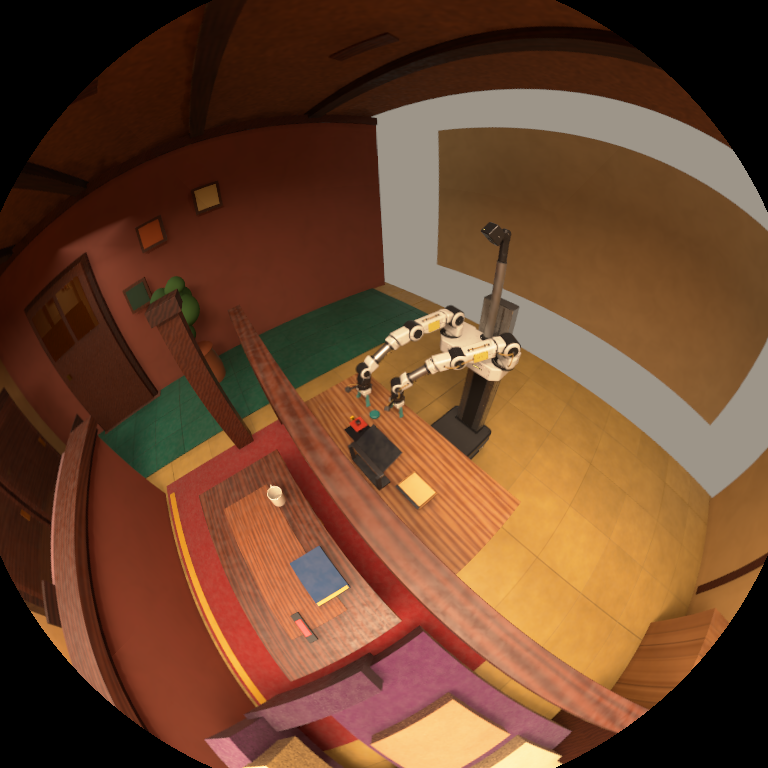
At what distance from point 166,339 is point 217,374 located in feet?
5.568

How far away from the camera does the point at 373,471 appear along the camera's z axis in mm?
1031

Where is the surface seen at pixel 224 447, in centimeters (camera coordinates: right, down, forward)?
(-160.9, 64.0, 215.3)

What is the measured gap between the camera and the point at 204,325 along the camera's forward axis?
291.0 centimetres

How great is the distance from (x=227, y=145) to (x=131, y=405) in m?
3.790

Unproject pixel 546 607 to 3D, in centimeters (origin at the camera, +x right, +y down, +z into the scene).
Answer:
(114.0, 156.9, 101.1)

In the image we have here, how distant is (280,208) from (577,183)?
4.496 m

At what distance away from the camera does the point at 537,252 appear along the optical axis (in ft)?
11.516

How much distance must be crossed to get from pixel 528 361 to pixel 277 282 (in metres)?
3.672

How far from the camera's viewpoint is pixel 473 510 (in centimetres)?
97.9

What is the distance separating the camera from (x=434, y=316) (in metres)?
1.239

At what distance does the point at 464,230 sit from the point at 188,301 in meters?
5.065

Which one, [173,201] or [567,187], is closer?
[173,201]

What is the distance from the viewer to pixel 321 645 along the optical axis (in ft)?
2.394

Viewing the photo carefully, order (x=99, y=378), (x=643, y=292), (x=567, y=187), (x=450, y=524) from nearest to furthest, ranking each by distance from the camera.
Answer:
(x=450, y=524) → (x=99, y=378) → (x=643, y=292) → (x=567, y=187)

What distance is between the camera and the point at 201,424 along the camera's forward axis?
7.679ft

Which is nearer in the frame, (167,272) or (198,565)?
(198,565)

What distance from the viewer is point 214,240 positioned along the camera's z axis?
2386mm

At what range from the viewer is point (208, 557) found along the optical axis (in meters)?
1.334

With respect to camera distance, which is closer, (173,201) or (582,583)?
(582,583)

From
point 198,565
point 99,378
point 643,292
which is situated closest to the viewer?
point 198,565

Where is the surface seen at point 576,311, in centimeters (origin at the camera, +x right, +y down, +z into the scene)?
(339.7, -127.9, 344.5)

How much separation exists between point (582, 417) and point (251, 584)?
10.614 feet
